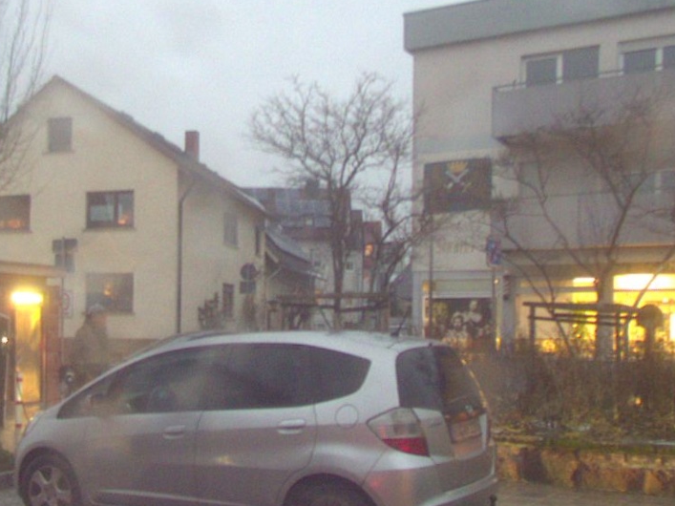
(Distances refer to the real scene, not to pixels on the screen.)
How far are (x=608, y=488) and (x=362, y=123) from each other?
4969 millimetres

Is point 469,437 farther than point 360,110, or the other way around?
point 360,110

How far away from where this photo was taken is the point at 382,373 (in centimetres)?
600

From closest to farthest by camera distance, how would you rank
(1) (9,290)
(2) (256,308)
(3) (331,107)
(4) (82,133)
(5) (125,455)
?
(5) (125,455) < (3) (331,107) < (1) (9,290) < (4) (82,133) < (2) (256,308)

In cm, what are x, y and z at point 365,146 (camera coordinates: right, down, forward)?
(29, -119, 1130)

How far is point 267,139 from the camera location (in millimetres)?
11919

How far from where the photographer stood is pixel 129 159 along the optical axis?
30588 mm

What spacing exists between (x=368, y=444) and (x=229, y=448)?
0.99 metres

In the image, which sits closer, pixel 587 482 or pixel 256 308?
pixel 587 482

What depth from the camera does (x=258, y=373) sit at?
667 cm

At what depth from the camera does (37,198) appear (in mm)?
31106

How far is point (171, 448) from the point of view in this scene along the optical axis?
648 cm

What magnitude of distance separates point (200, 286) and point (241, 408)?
26.2 meters

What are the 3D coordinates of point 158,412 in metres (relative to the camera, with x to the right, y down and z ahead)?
(-1.27, 1.11, 6.68)

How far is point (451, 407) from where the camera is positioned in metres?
6.05

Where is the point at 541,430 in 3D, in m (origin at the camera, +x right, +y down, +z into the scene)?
(1.95, 1.68, 9.71)

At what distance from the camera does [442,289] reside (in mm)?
27423

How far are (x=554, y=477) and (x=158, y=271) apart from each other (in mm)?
22084

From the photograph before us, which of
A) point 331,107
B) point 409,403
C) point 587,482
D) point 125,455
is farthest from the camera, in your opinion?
point 331,107

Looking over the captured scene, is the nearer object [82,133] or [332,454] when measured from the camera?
[332,454]

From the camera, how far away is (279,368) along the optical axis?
733 centimetres

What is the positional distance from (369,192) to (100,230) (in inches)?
746

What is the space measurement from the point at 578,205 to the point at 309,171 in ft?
45.7
